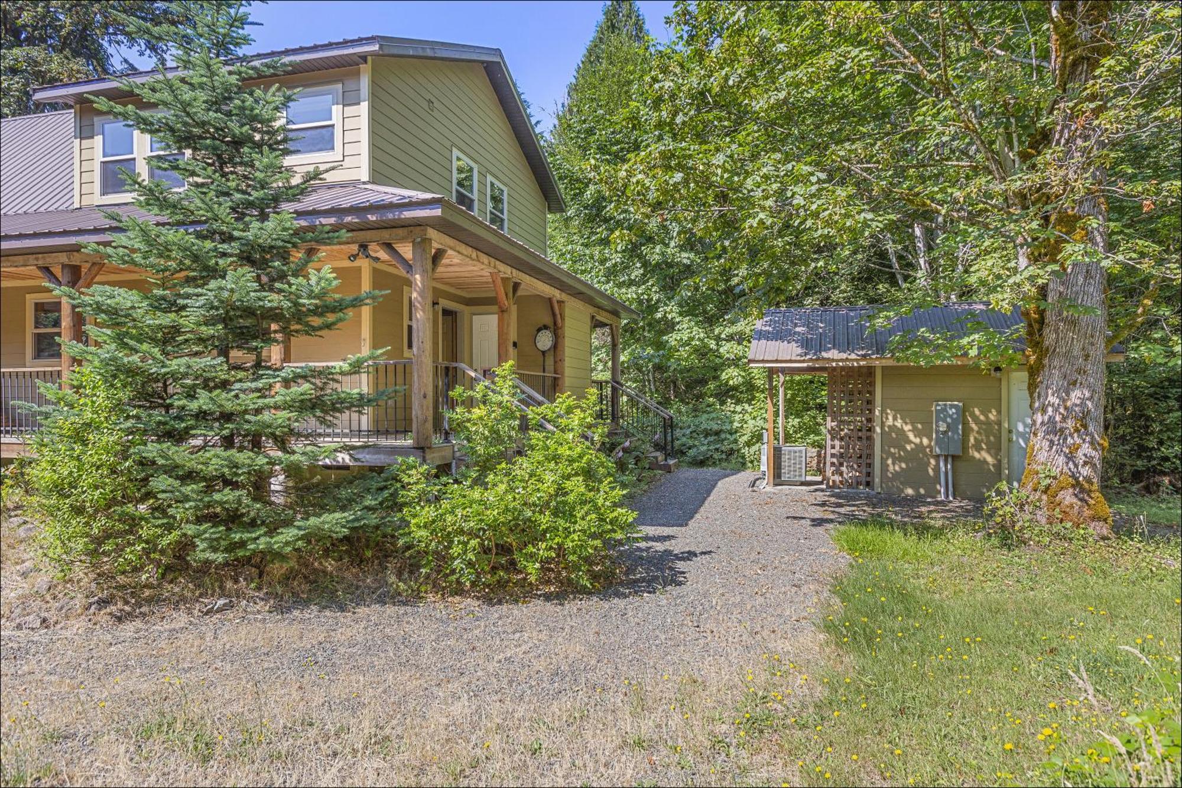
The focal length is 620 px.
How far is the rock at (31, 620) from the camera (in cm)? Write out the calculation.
Edge pixels: (15, 622), (48, 621)
Physical span ≈ 26.4 cm
Span in the image = sqrt((48 - 15)^2 + (622 - 621)^2) = 33 px
Depth = focal length * physical span / span in the image = 620 * 26.4 / 33 = 496.0 cm
